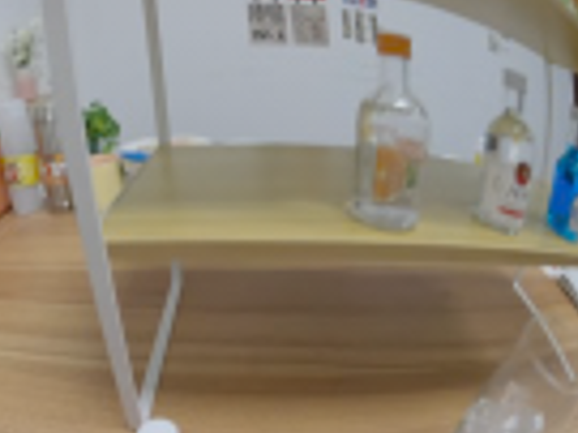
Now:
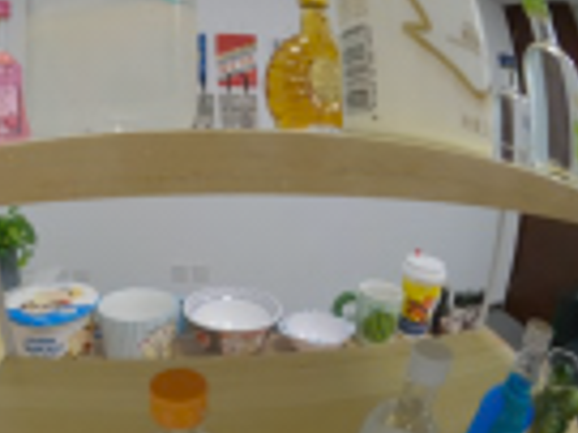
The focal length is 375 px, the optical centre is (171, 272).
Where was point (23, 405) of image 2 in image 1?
[195, 163]
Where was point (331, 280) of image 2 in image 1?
hidden
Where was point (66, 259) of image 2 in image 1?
hidden
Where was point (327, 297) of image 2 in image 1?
hidden
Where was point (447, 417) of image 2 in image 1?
[532, 204]
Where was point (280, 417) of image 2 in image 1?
hidden
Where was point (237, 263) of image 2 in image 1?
hidden
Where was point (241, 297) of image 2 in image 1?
hidden
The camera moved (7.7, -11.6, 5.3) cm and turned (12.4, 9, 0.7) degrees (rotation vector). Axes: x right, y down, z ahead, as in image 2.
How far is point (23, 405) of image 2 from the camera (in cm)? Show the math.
Match in image 1: (195, 163)
Lens distortion: too large to triangulate
Depth ≈ 23.9 cm
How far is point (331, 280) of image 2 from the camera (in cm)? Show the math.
Match in image 1: hidden, so can't triangulate
Depth ≈ 203.1 cm
